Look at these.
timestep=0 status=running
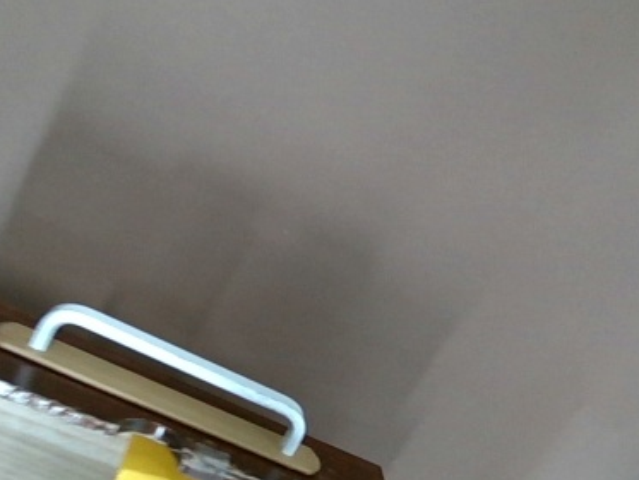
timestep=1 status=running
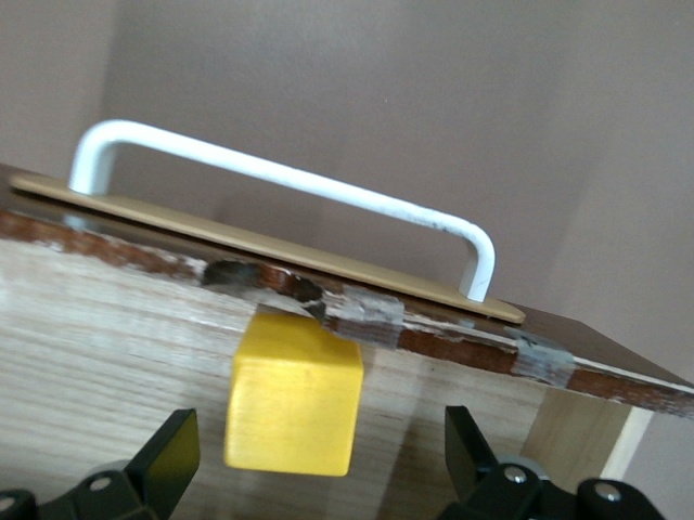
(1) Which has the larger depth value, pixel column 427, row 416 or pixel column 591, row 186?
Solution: pixel column 591, row 186
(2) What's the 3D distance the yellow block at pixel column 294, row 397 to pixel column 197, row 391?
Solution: 7.5 centimetres
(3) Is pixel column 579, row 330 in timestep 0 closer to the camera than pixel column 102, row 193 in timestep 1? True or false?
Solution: false
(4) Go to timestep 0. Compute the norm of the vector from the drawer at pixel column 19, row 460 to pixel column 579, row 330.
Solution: 44.2 centimetres
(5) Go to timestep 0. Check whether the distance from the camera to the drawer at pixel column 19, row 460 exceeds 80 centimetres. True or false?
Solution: false
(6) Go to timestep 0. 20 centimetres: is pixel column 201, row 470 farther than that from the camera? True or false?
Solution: true
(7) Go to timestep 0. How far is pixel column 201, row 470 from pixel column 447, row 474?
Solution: 31.5 centimetres
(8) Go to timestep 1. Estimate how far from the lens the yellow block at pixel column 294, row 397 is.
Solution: 15.6 centimetres
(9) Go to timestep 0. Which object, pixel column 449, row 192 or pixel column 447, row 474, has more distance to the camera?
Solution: pixel column 447, row 474
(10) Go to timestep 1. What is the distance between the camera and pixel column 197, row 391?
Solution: 20.6 centimetres
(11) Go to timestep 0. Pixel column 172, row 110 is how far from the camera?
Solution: 48.3 centimetres
